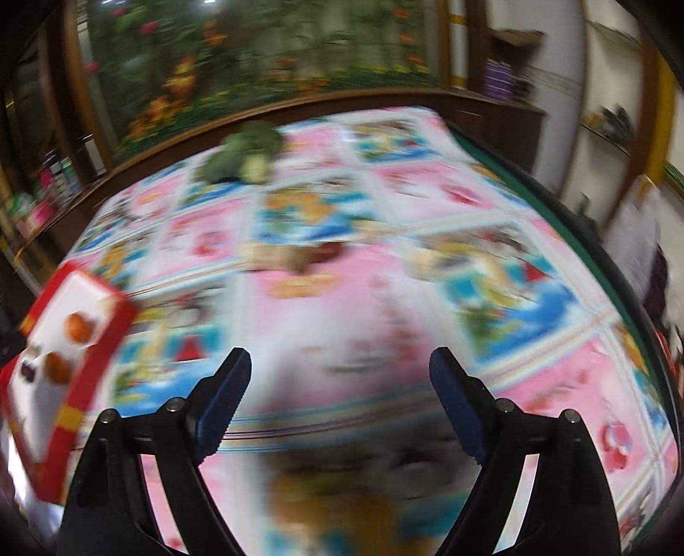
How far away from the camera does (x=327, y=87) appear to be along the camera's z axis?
0.90 m

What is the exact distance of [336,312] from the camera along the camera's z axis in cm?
17.5

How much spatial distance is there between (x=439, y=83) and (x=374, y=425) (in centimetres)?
134.0

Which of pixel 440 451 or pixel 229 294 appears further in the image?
pixel 229 294

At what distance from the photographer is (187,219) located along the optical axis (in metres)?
0.29

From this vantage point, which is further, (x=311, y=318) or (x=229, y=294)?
(x=229, y=294)

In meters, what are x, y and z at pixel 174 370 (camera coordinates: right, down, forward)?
(-0.118, 0.063, 0.155)

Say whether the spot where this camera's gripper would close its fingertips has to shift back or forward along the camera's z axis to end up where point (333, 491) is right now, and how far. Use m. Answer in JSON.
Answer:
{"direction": "back", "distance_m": 0.028}

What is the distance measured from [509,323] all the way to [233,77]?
4.137 ft

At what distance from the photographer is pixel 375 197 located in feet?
0.87

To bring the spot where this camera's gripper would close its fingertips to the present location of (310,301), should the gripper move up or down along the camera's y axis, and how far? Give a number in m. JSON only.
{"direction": "up", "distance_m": 0.023}

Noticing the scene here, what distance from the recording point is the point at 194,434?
0.06m

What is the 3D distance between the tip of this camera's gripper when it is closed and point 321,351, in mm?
31

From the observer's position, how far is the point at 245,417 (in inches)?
5.20

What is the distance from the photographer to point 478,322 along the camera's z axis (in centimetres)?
15.5

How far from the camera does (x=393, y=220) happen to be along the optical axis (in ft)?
0.77

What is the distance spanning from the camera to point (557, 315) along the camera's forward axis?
0.15 metres

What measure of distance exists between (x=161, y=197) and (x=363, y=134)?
0.35 m

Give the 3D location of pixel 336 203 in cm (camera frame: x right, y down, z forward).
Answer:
(-0.3, -8.1, 26.5)

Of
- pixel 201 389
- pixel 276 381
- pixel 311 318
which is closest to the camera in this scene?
pixel 201 389

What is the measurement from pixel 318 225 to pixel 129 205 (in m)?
0.41

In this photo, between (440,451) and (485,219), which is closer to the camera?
(440,451)

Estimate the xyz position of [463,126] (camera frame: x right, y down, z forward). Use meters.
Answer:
(0.593, -0.742, 0.995)

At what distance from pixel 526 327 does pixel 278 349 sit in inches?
6.65

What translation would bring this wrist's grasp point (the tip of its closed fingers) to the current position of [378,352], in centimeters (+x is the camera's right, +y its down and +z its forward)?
(2.3, 0.5, 2.3)

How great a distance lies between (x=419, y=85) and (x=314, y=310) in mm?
1227

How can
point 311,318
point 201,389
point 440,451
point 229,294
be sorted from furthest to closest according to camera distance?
point 229,294 > point 311,318 > point 440,451 > point 201,389
